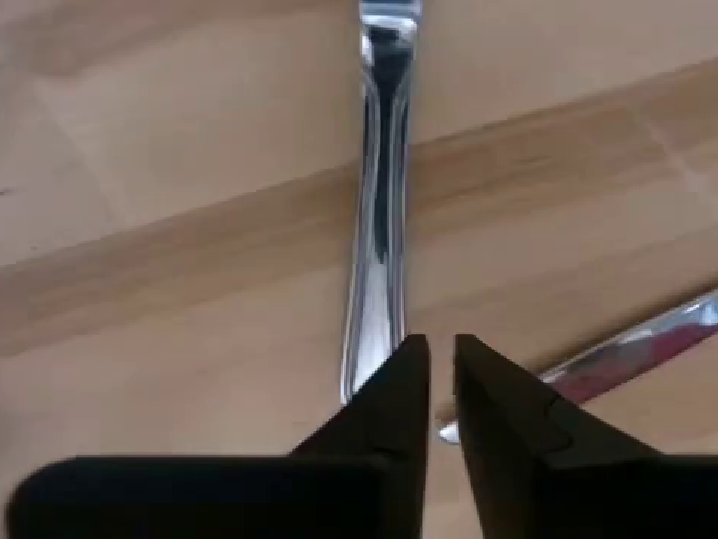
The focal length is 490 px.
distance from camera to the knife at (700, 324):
0.148m
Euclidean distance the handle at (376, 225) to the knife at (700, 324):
0.112m
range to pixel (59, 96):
0.109m
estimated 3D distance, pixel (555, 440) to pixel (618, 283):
0.099m
